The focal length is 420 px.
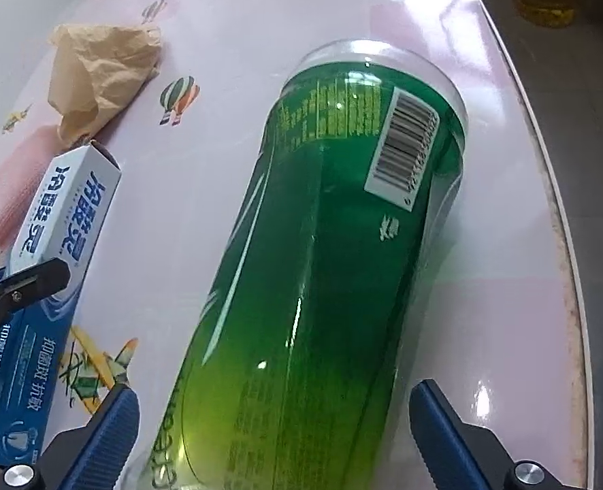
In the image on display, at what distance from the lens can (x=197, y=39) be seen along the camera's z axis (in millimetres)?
323

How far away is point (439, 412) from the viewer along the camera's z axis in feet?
0.306

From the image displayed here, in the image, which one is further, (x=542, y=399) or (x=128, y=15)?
(x=128, y=15)

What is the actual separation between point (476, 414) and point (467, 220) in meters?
0.076

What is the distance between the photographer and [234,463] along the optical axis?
97 mm

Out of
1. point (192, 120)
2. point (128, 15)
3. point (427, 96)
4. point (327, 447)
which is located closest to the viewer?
point (327, 447)

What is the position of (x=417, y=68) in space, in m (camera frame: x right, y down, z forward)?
(0.039, -0.059, 0.128)

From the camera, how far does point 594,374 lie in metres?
0.477

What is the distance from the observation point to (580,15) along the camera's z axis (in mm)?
762

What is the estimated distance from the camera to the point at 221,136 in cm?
24.3

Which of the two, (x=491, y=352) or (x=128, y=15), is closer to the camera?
(x=491, y=352)

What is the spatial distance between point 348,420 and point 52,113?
1.459ft

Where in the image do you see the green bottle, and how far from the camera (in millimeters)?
(320, 271), 109 millimeters

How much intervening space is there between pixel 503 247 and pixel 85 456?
154 millimetres

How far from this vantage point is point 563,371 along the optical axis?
12.1cm

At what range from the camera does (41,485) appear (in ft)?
0.194

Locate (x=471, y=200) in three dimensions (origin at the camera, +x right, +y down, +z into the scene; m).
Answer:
(0.071, -0.019, 0.164)

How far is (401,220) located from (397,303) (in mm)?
23
